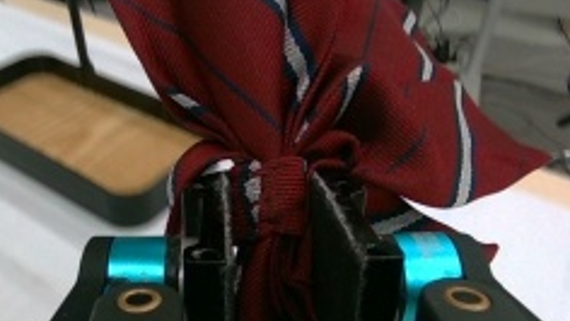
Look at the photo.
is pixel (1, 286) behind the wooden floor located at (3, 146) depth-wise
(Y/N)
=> N.
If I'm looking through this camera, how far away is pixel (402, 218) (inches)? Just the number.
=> 4.3
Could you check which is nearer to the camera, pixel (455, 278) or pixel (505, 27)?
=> pixel (455, 278)
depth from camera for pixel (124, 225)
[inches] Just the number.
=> 11.8
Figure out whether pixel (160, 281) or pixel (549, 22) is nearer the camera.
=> pixel (160, 281)
